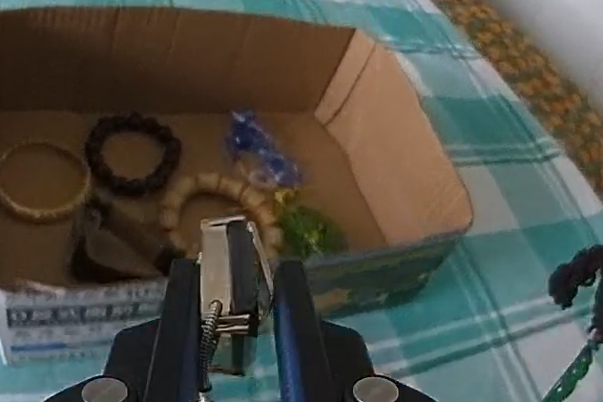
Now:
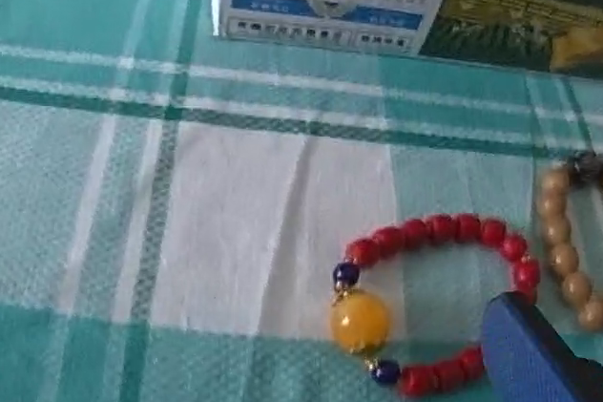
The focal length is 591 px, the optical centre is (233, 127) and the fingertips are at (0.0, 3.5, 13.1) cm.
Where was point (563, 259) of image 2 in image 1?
out of view
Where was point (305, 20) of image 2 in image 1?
[66, 351]
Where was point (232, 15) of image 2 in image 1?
[13, 354]
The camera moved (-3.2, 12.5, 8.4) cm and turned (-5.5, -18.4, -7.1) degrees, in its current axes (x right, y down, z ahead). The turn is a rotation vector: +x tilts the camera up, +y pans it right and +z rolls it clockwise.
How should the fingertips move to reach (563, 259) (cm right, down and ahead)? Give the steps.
Same point in image 1: out of view, so can't triangulate
Estimated depth: about 17.6 cm
Right of the camera: about 11.3 cm
Down from the camera: about 4.5 cm
From the fingertips = (right, down, depth) - fingertips = (11.3, 4.5, 17.6) - (0.0, 3.5, 13.1) = (11.3, 1.0, 4.5) cm
Between the fingers? no
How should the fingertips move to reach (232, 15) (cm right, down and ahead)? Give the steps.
Same point in image 1: (13, 354)
Lens distortion: too large to triangulate
Estimated depth: about 22.8 cm
Right of the camera = (x - centre x) * depth / focal length = (232 - 233) * 22.8 / 591 = 0.0 cm
Down from the camera = (y - centre y) * depth / focal length = (15 - 127) * 22.8 / 591 = -4.3 cm
From the fingertips = (right, down, depth) - fingertips = (0.0, -4.3, 22.8) - (0.0, 3.5, 13.1) = (0.0, -7.8, 9.7) cm
Between the fingers? no
